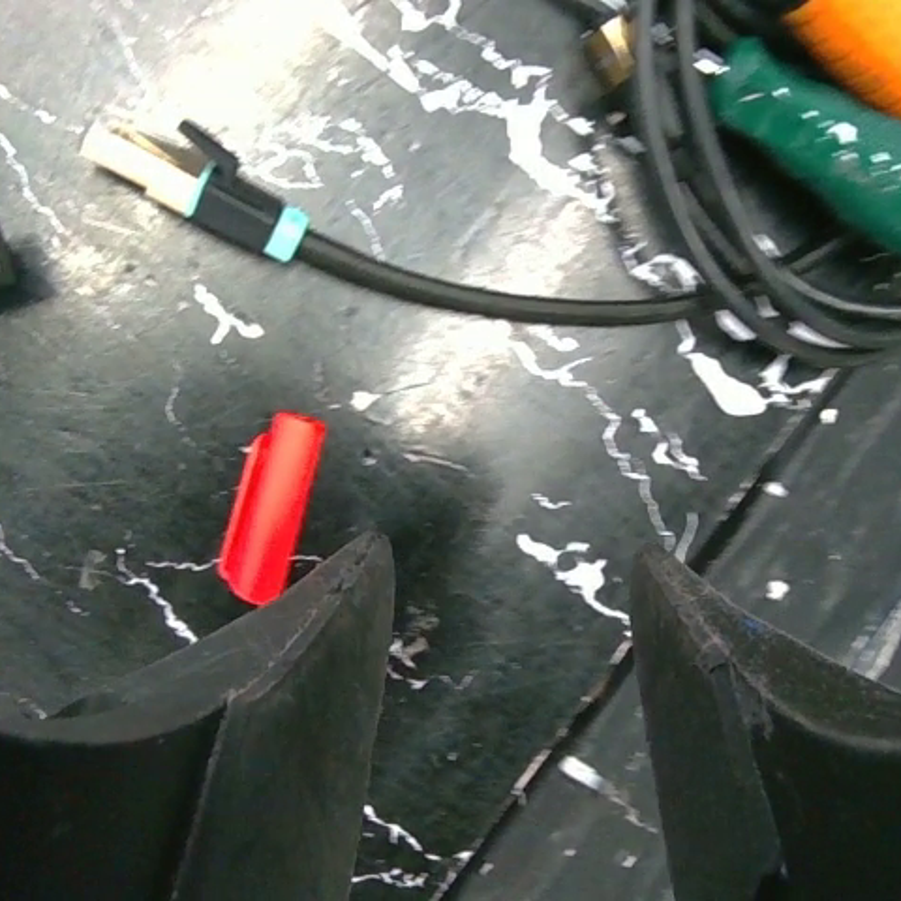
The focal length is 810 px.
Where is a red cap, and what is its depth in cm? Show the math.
Position in the image: (284, 455)
Endpoints: (245, 599), (293, 415)
Size in pixels = √((293 - 245)² + (599 - 415)²) = 190 px
Real size ≈ 4.1 cm
Depth = focal length × real size / size in pixels = 810 × 4.1 / 190 = 17.5 cm
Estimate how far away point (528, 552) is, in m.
0.21
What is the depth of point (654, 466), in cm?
21.5
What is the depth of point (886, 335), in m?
0.21
